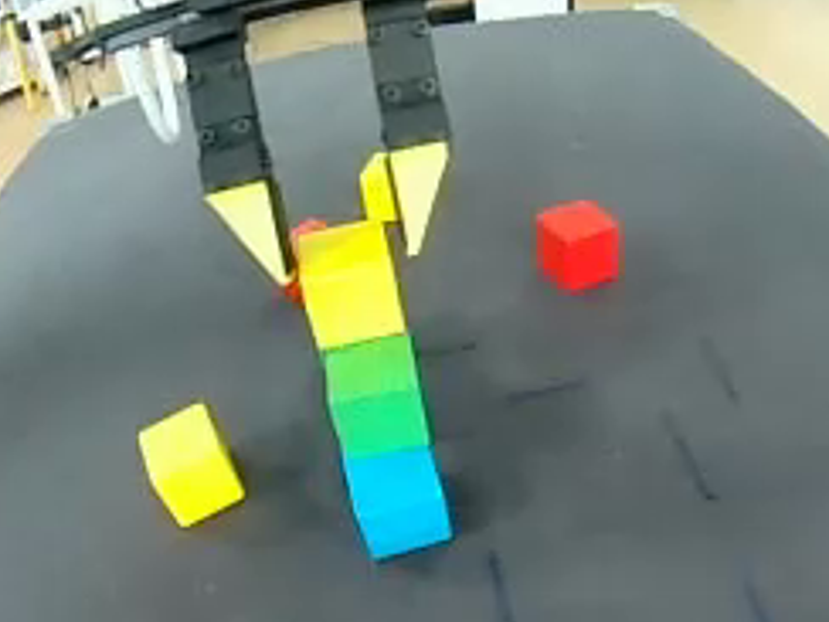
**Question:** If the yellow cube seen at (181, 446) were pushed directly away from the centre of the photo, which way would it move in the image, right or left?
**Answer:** left

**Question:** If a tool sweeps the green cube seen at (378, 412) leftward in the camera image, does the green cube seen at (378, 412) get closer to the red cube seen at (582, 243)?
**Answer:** no

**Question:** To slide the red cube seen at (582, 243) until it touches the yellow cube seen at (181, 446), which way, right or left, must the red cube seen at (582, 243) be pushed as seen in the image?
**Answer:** left

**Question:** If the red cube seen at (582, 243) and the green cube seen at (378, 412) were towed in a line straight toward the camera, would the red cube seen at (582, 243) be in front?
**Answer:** no

